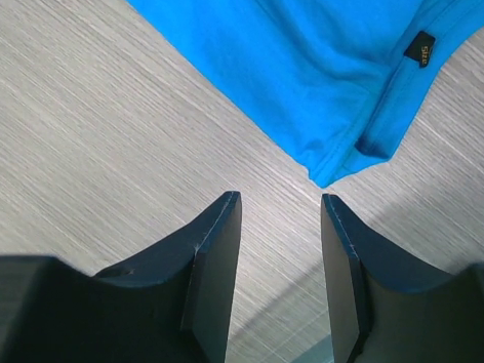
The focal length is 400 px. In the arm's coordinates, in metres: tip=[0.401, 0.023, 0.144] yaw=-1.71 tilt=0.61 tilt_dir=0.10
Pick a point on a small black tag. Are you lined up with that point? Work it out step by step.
Small black tag: at (420, 49)
Spot straight below the gripper: (311, 132)
Gap right in the image ~ 0.063 m
Gap up in the image ~ 0.052 m
Image right, in the arm's axes = (cos(yaw), sin(yaw)) = (cos(-1.71), sin(-1.71)) = (-0.139, -0.990)
Image up, in the arm's axes = (-sin(yaw), cos(yaw)) = (0.990, -0.139)
Move = gap right * image right + gap up * image up = 0.063 * (-0.139, -0.990) + 0.052 * (0.990, -0.139) = (0.043, -0.070) m
Goal = tip + move = (0.401, 0.023) + (0.043, -0.070) = (0.444, -0.047) m
Distance to move = sqrt(0.043**2 + (-0.070)**2) = 0.082 m
Lined up (within 0.02 m)? 0.082 >= 0.02, so no
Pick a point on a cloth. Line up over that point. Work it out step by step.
Cloth: at (299, 8)
Spot straight below the gripper: (311, 132)
Gap right in the image ~ -0.010 m
Gap up in the image ~ 0.075 m
Image right, in the arm's axes = (cos(yaw), sin(yaw)) = (cos(-1.71), sin(-1.71)) = (-0.139, -0.990)
Image up, in the arm's axes = (-sin(yaw), cos(yaw)) = (0.990, -0.139)
Move = gap right * image right + gap up * image up = -0.010 * (-0.139, -0.990) + 0.075 * (0.990, -0.139) = (0.076, -0.001) m
Goal = tip + move = (0.401, 0.023) + (0.076, -0.001) = (0.477, 0.022) m
Distance to move = sqrt(0.076**2 + (-0.001)**2) = 0.076 m
Lined up before moving (within 0.02 m)? 0.076 >= 0.02, so no
